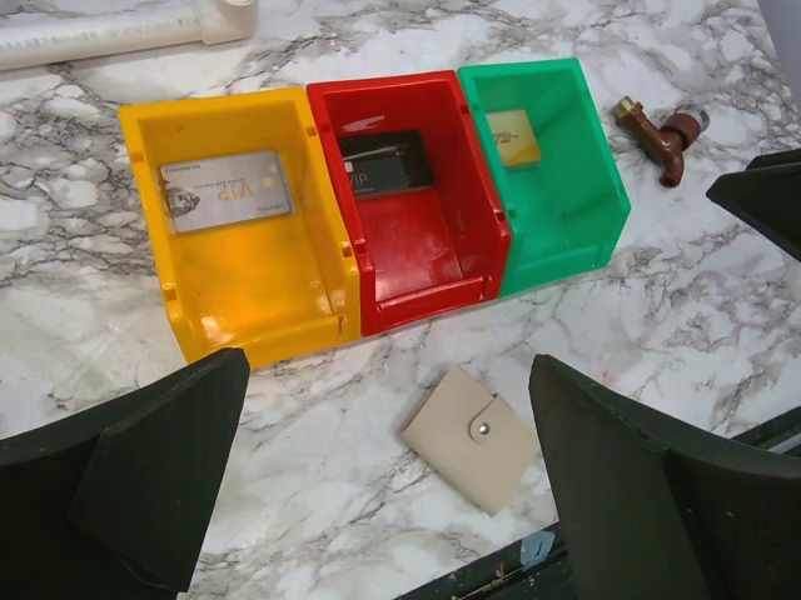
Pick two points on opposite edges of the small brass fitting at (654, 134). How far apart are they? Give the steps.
Real span ~ 8.5 cm
Edges: (614, 116), (686, 149)
Span in pixels = sqrt((686 - 614)**2 + (149 - 116)**2) = 79 px
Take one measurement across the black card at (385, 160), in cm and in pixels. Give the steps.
Real span ~ 5.3 cm
Edges: (381, 133), (391, 193)
Span in pixels = sqrt((391 - 381)**2 + (193 - 133)**2) = 61 px
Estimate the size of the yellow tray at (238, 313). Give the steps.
Real span ~ 18.0 cm
Edges: (215, 97), (278, 358)
Span in pixels = sqrt((278 - 215)**2 + (358 - 97)**2) = 268 px
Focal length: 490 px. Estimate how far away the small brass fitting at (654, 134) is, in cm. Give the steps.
Distance = focal length * real span / span in pixels = 490 * 8.5 / 79 = 52.7 cm
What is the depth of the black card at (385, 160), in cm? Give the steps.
Distance = focal length * real span / span in pixels = 490 * 5.3 / 61 = 42.6 cm
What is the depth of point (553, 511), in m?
0.428
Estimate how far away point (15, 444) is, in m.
0.077
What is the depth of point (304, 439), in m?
0.375
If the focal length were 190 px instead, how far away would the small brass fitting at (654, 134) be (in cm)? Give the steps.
Distance = focal length * real span / span in pixels = 190 * 8.5 / 79 = 20.4 cm
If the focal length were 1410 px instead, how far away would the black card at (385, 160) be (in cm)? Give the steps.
Distance = focal length * real span / span in pixels = 1410 * 5.3 / 61 = 122.5 cm
